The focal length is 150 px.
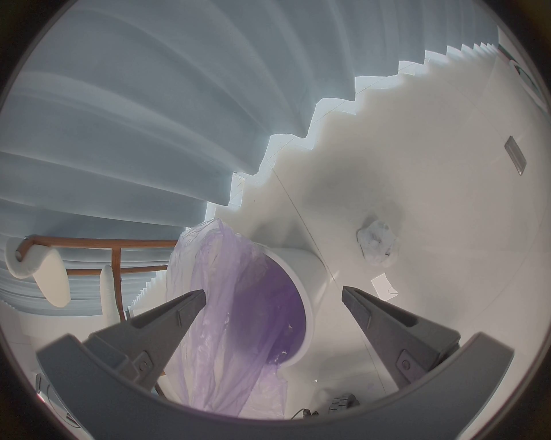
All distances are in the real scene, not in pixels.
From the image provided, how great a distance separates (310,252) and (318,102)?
1.677 ft

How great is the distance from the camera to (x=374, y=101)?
32.9 cm

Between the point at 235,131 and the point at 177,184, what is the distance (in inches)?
8.76

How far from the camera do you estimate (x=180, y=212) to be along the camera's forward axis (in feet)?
1.741

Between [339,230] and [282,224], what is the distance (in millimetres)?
176

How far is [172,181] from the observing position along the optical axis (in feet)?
1.194

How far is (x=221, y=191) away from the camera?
52.1cm

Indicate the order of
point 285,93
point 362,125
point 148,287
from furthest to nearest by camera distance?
point 148,287 > point 362,125 > point 285,93

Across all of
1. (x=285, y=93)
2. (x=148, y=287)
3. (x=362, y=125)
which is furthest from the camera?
(x=148, y=287)

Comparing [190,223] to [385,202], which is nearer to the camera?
[385,202]

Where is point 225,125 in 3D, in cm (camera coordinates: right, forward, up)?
(-12.5, 33.2, 24.7)

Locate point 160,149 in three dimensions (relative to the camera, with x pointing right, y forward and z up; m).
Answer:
(-0.304, 0.314, 0.190)

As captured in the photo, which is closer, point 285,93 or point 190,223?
point 285,93

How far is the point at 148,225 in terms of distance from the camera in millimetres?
523

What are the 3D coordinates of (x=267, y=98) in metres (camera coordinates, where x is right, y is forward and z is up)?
(-0.018, 0.303, 0.300)

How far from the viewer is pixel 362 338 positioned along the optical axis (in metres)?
0.299

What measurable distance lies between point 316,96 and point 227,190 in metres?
0.460

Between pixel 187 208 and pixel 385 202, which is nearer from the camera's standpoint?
pixel 385 202

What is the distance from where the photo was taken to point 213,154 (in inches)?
15.21

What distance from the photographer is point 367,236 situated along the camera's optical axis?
1.032ft

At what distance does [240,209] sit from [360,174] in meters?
0.424

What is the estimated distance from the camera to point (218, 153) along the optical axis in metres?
0.372

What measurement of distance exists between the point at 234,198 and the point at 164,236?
395mm
